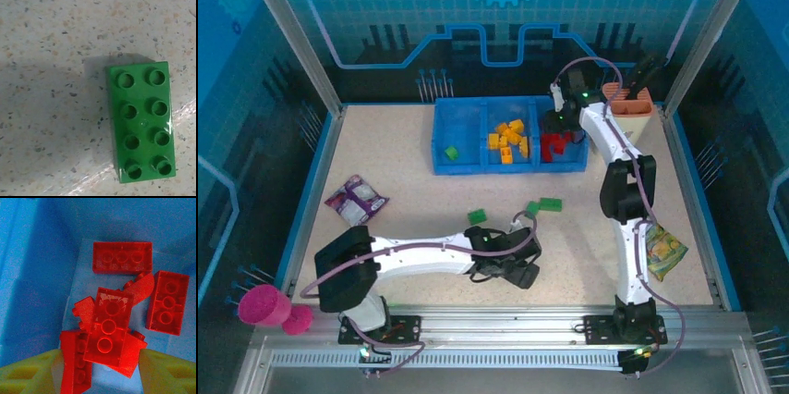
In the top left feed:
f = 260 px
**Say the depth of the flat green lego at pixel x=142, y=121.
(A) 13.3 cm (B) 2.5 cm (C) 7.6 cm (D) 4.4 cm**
A

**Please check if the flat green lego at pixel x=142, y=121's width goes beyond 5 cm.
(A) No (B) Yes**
A

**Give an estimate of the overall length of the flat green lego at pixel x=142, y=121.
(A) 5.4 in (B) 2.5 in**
B

